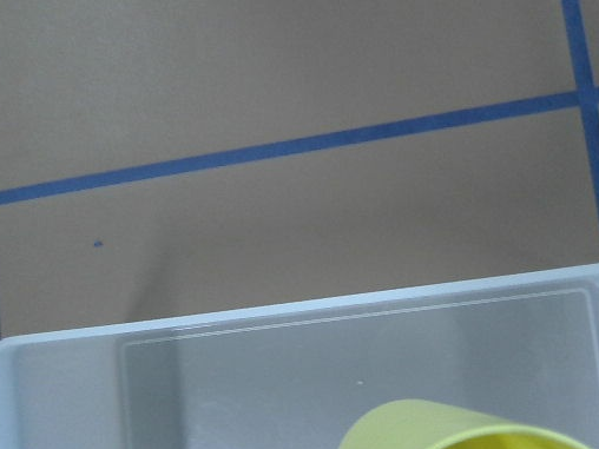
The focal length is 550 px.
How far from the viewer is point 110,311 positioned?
14.27 inches

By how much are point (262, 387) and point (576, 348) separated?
186 mm

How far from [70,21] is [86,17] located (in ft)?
0.041

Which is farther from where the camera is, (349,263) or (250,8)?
(250,8)

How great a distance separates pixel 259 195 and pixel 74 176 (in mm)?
131

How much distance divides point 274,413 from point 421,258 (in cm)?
13.2

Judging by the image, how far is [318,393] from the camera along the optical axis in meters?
0.333

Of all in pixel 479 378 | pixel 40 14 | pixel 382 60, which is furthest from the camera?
pixel 40 14

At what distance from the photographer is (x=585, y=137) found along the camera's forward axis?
321 mm

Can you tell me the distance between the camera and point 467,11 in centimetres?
33.9

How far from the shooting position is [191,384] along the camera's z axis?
347mm

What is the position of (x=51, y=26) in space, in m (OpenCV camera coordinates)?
(-0.174, -0.139, 0.388)

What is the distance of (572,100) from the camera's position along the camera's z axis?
1.063ft

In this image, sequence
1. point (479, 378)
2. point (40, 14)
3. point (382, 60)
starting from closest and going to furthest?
1. point (479, 378)
2. point (382, 60)
3. point (40, 14)

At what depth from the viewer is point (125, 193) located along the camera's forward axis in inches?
14.49

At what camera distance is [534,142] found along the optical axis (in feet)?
1.068

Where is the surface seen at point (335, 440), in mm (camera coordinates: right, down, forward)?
(22, 131, 329)

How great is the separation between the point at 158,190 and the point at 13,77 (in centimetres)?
13.8

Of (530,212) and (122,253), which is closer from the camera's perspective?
(530,212)

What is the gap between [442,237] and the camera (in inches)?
12.99

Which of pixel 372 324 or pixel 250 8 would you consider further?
pixel 250 8

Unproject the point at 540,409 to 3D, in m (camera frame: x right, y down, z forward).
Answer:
(0.138, 0.106, 0.310)

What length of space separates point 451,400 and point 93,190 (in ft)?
0.872
